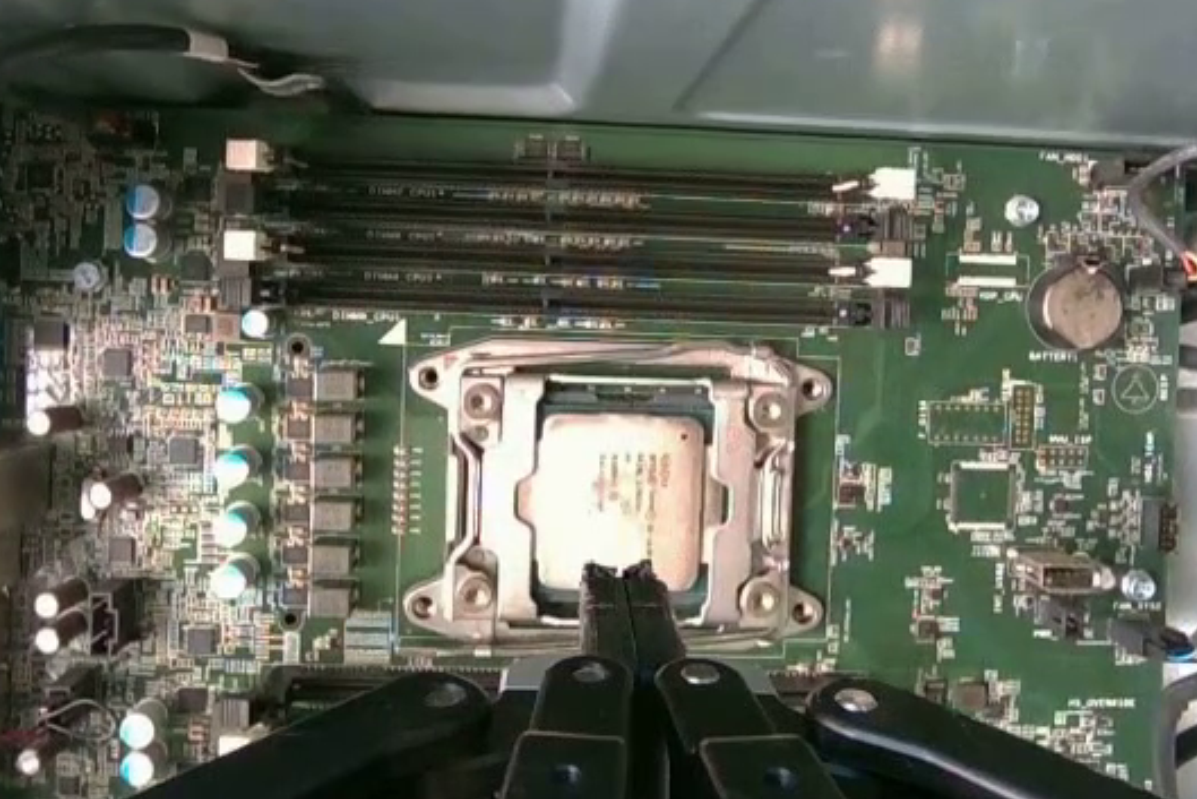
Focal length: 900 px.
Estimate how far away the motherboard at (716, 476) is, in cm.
22.8
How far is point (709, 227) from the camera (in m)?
0.221
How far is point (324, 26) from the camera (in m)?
0.169
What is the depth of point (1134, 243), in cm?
23.0
